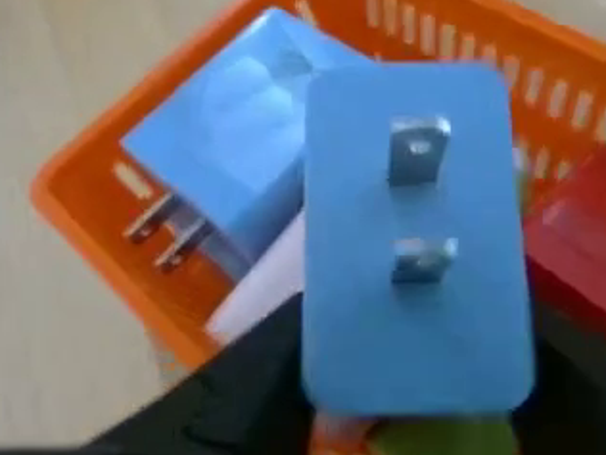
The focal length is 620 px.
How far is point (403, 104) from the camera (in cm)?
8.4
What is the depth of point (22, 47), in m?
0.268
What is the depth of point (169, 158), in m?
0.146
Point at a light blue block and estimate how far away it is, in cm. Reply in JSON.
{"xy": [417, 348], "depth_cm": 7.6}
